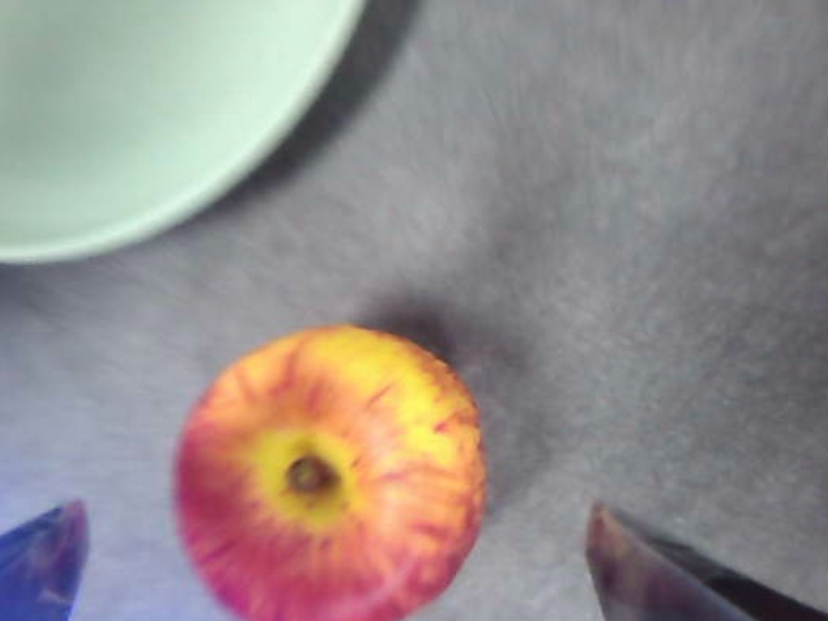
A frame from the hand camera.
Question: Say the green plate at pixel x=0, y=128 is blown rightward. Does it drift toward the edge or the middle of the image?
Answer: the middle

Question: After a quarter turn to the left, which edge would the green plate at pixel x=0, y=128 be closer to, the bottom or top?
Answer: bottom

